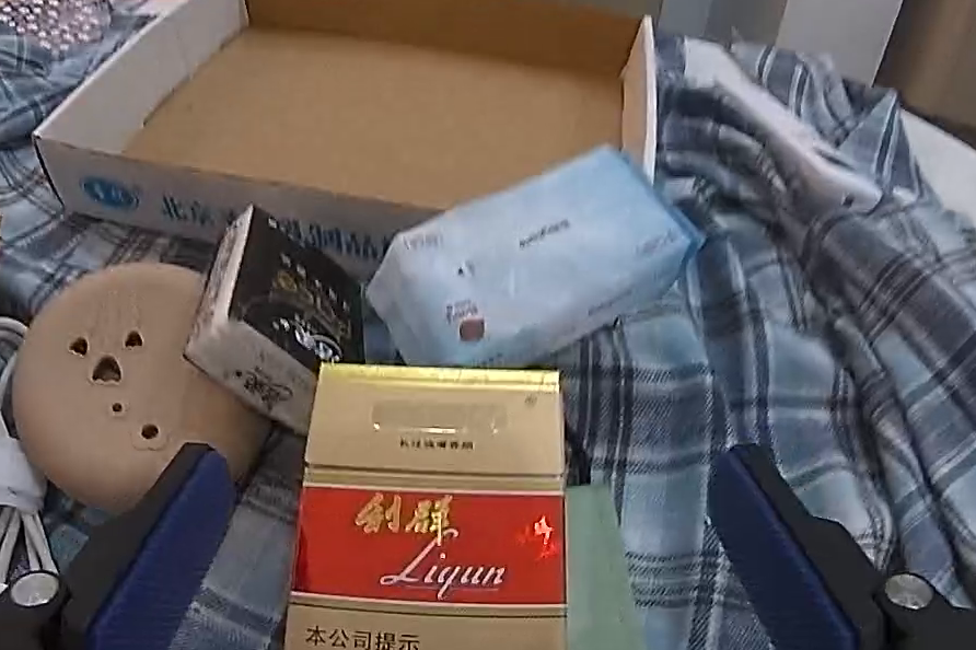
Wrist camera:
Operator: Which direction, right or left, must x grow across the image so that the beige round disc gets a larger x than the light blue tissue pack at pixel (536, 273)?
Robot: left
Operator: If this photo were flipped top-to-bottom, on which side would the beige round disc appear, left or right?
Robot: left
